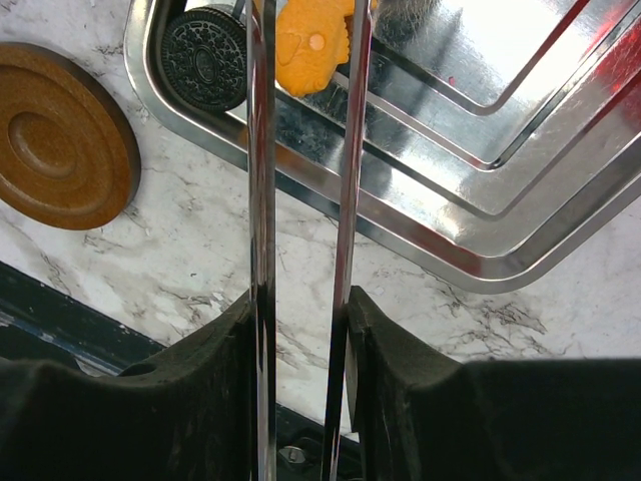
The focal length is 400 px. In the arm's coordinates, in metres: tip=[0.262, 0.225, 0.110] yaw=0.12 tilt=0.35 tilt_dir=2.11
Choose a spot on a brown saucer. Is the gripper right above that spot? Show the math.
Brown saucer: at (70, 155)
Spot straight below the gripper: (330, 190)
Gap right in the picture ≈ -0.157 m
Gap up in the picture ≈ 0.013 m
Picture right, in the arm's axes = (cos(yaw), sin(yaw)) = (cos(0.12), sin(0.12)) = (0.993, 0.120)
Picture up, in the arm's axes = (-sin(yaw), cos(yaw)) = (-0.120, 0.993)
Move = gap right × picture right + gap up × picture up = -0.157 × (0.993, 0.120) + 0.013 × (-0.120, 0.993) = (-0.157, -0.006) m
Goal = tip + move = (0.262, 0.225) + (-0.157, -0.006) = (0.105, 0.219) m
Distance to move = √((-0.157)² + (-0.006)²) = 0.157 m
Lined up (within 0.02 m)? 0.157 ≥ 0.02, so no
